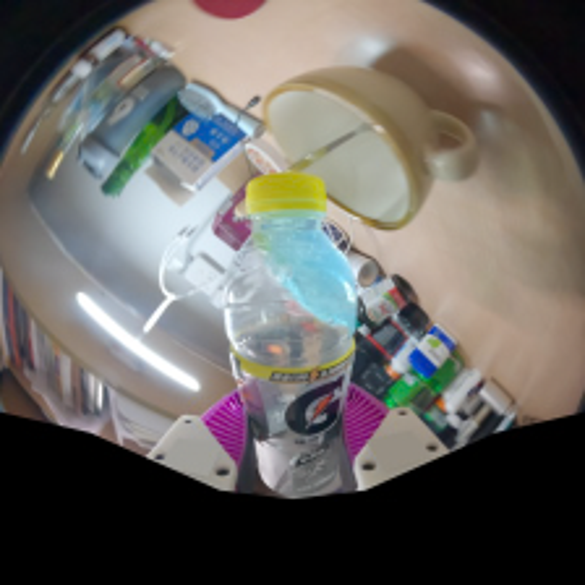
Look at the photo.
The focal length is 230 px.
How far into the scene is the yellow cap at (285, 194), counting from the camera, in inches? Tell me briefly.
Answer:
In camera coordinates, the yellow cap at (285, 194) has a depth of 3 in.
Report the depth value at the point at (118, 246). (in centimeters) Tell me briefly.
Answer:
The distance from the camera to the point at (118, 246) is 51 cm.
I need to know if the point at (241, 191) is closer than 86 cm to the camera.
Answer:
yes
